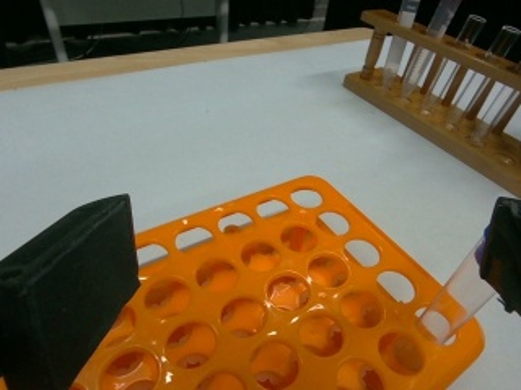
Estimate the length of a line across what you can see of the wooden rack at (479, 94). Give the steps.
Physical size ~ 8.7 cm
Endpoints: (454, 156), (493, 61)
Apparent size = sqrt((493 - 454)**2 + (156 - 61)**2) = 103 px
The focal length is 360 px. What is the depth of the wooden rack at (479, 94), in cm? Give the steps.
Depth = focal length * physical size / apparent size = 360 * 8.7 / 103 = 30.4 cm
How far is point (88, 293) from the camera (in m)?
0.068
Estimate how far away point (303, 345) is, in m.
0.136
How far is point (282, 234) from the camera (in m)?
0.178
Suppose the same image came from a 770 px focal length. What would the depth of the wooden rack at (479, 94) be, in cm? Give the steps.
Depth = focal length * physical size / apparent size = 770 * 8.7 / 103 = 65.0 cm
